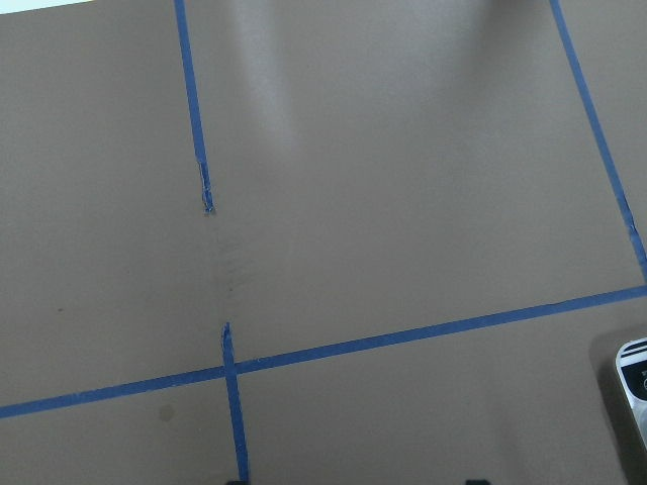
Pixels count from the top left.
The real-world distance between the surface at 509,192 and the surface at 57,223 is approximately 437mm.
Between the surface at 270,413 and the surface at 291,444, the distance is 31mm.
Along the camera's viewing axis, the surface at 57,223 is 447mm out.
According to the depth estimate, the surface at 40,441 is 404mm from the camera.
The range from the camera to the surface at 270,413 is 413mm.
